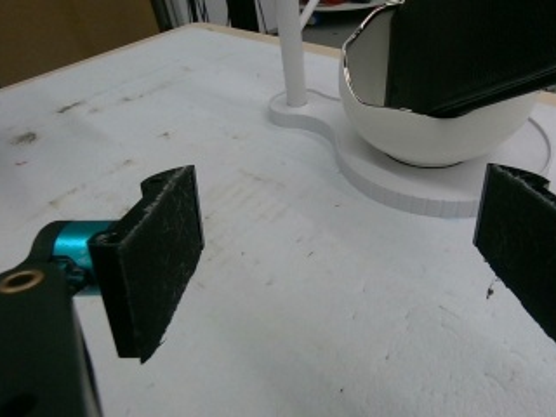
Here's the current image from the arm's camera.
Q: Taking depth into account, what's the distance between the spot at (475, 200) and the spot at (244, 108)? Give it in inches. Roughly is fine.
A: 10 inches
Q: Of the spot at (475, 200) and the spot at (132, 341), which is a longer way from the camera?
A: The spot at (475, 200)
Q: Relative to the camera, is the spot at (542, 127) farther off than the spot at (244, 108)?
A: Nope
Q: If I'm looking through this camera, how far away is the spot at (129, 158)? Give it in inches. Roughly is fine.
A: 14 inches
